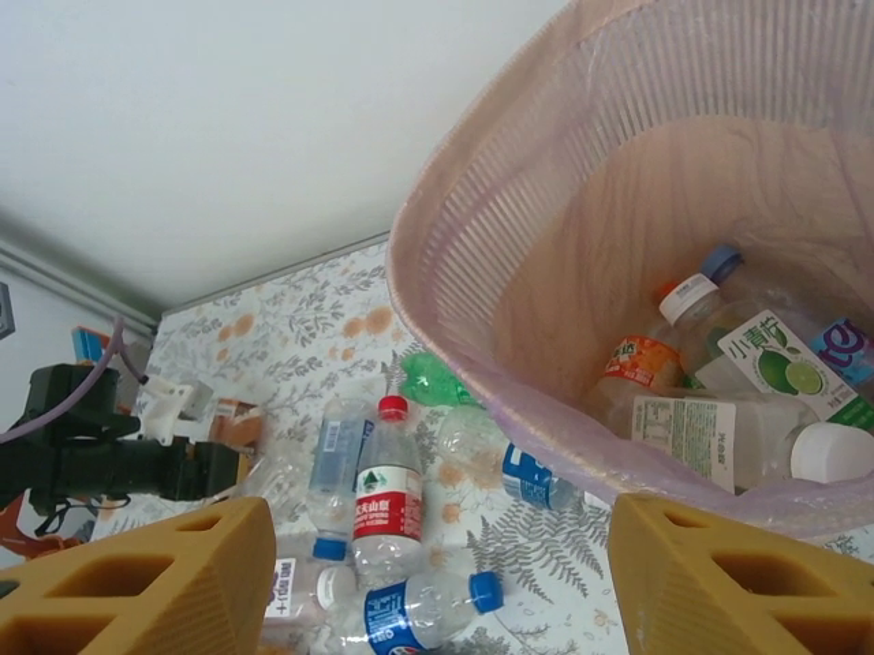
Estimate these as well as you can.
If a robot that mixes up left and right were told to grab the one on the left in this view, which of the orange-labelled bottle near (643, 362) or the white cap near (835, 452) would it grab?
the white cap
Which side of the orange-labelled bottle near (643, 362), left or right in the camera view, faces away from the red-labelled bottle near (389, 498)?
right
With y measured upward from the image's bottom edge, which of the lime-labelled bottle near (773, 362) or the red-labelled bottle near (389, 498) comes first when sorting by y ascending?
the red-labelled bottle
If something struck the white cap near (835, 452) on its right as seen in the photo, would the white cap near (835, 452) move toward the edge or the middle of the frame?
the middle
